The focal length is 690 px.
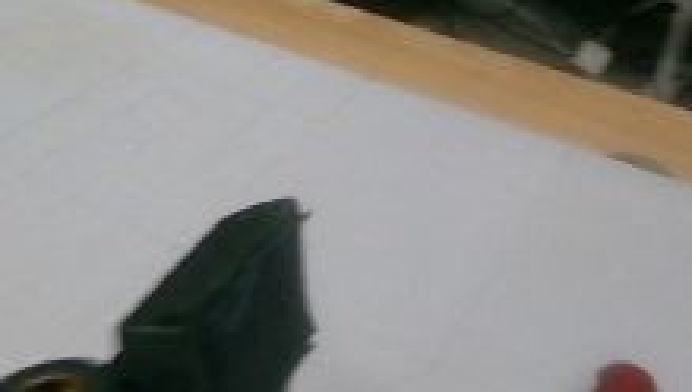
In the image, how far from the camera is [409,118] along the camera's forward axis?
14.14 inches

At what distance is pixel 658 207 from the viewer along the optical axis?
29.8 centimetres

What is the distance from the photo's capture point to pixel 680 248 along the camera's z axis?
0.278m

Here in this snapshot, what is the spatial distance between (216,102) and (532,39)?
1523 mm

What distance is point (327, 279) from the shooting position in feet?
0.911

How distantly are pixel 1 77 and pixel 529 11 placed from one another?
1643mm

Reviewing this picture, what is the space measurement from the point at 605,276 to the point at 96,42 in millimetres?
316

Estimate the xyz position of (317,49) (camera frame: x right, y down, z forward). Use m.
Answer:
(-0.016, -0.093, 0.448)

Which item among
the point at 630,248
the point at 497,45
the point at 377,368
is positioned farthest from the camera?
the point at 497,45

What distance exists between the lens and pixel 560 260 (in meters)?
0.277

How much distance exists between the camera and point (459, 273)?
27.6 centimetres

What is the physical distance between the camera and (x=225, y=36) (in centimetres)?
43.1

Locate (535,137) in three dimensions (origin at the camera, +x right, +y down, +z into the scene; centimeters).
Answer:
(9.7, -3.0, 34.2)

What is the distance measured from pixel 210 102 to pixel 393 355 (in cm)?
18.8

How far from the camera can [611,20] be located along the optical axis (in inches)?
64.80

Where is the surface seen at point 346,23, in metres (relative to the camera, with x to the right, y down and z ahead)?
(0.002, -0.116, 0.476)

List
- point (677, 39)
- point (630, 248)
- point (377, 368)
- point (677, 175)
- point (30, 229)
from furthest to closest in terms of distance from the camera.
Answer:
point (677, 39)
point (677, 175)
point (30, 229)
point (630, 248)
point (377, 368)

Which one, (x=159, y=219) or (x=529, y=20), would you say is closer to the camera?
(x=159, y=219)

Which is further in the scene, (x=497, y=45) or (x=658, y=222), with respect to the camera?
(x=497, y=45)

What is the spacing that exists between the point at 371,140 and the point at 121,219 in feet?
0.388

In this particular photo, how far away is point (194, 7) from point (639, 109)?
303mm

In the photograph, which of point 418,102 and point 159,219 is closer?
point 159,219

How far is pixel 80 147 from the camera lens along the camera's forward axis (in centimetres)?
35.2
